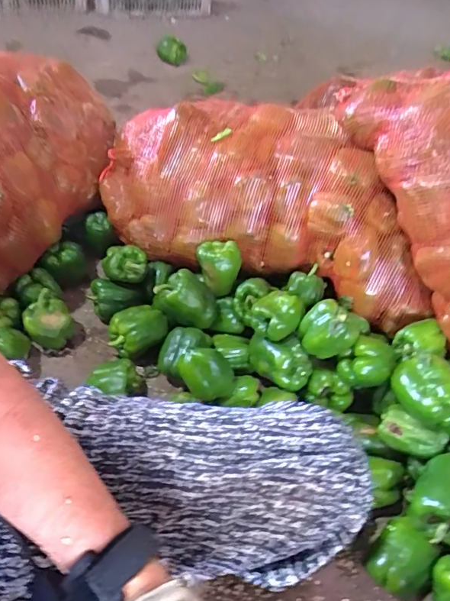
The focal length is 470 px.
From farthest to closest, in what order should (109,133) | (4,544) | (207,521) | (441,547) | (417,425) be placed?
(109,133) → (417,425) → (441,547) → (207,521) → (4,544)

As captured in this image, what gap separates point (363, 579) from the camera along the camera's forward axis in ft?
2.234

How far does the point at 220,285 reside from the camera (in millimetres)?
881

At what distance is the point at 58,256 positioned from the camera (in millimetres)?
928

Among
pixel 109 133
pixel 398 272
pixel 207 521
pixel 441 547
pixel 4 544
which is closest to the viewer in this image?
pixel 4 544

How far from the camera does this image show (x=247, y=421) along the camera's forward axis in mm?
399

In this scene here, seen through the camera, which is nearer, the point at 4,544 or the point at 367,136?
the point at 4,544

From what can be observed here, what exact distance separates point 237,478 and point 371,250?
60.7cm

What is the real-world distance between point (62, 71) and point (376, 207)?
78.4 cm

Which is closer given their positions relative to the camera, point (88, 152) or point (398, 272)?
point (398, 272)

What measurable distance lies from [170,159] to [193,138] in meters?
0.062

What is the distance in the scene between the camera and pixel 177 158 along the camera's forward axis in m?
0.923

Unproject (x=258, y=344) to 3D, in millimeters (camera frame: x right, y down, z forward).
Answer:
(57, 77, 813)

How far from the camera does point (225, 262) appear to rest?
855 millimetres

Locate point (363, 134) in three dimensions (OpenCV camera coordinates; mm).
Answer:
(253, -305, 878)

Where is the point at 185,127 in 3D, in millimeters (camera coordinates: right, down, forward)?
(-80, -348, 946)

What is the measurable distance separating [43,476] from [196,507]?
5.24 inches

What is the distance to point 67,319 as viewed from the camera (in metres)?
0.865

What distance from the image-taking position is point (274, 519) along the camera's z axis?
1.237 feet

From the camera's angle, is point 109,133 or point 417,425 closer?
point 417,425

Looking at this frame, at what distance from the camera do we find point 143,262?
2.975ft

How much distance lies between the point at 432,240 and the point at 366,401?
1.180 feet

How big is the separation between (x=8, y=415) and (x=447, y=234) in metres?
0.660
